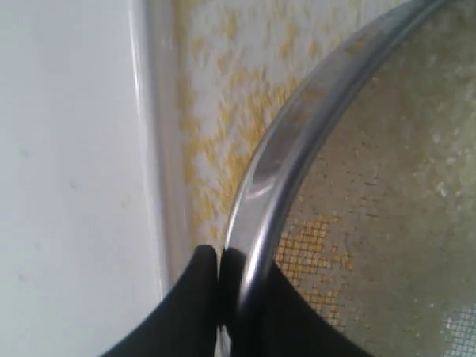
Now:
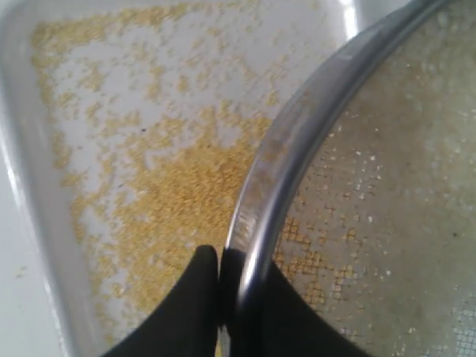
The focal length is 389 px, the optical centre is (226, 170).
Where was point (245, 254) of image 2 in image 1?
on the gripper
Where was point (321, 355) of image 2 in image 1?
on the gripper
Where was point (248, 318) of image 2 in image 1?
on the gripper
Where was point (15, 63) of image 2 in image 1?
out of view
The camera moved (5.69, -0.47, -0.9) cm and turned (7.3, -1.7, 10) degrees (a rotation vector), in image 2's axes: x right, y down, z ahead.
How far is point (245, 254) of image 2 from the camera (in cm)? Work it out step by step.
Same point in image 1: it moves with the camera, so can't triangulate
Depth by eye ≈ 8.8 cm
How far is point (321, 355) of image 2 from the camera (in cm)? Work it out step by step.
Same point in image 1: it moves with the camera, so can't triangulate
Depth by eye ≈ 6.5 cm
